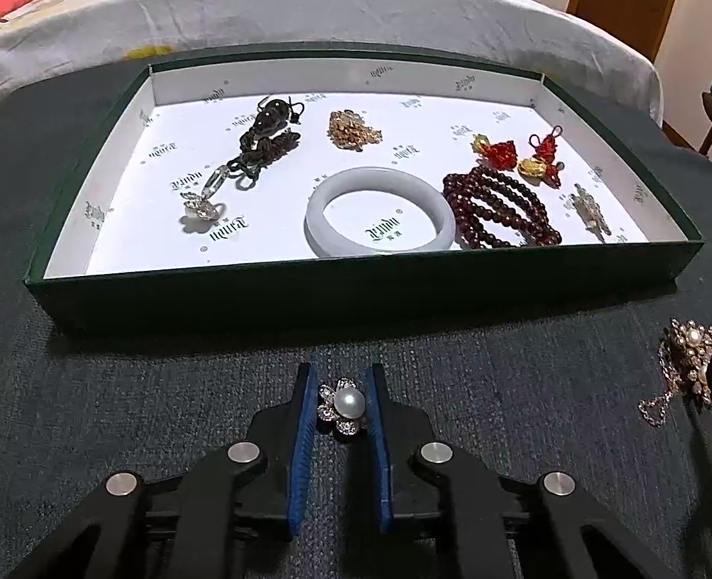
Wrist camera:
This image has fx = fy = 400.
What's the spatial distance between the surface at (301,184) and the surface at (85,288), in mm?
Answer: It comes to 121 millimeters.
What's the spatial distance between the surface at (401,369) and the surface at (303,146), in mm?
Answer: It comes to 148 millimeters.
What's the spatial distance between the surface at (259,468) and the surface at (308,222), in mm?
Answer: It comes to 119 millimeters.
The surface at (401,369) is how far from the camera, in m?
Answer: Roughly 0.141 meters.
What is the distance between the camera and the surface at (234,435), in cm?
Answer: Approximately 11.9 centimeters.
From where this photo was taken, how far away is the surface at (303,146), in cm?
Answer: Looks like 22.3 centimeters.
